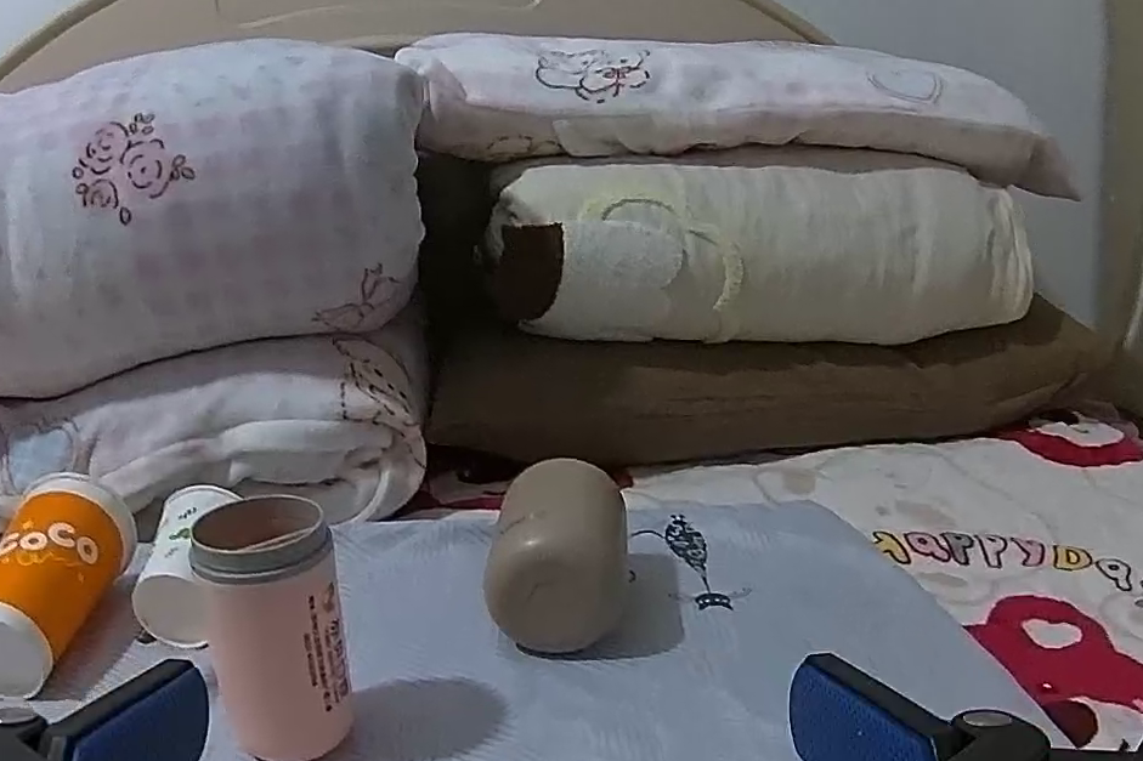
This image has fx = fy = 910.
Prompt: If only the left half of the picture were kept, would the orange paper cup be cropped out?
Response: no

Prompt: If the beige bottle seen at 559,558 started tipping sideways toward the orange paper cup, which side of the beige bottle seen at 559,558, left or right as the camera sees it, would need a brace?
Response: left

